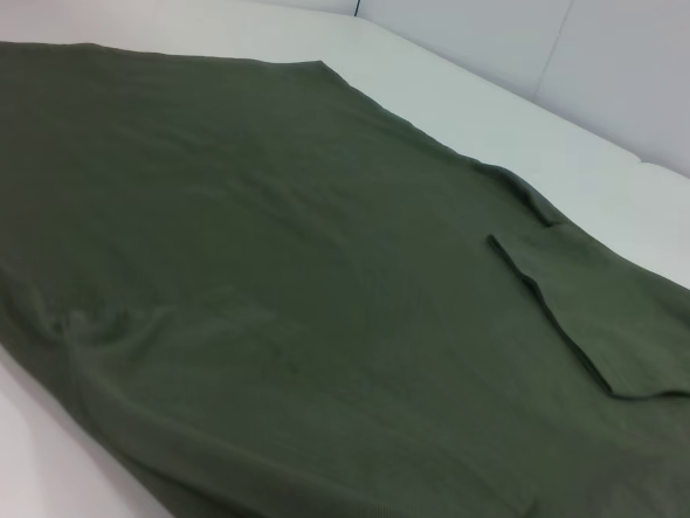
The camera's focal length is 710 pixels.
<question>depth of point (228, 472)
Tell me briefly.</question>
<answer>About 268 mm from the camera.</answer>
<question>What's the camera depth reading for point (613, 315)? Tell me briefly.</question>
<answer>About 482 mm.</answer>
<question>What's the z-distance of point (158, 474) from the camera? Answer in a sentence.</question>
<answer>I'd estimate 261 mm.</answer>
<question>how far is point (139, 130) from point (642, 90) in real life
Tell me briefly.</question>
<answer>Straight line: 674 mm.</answer>
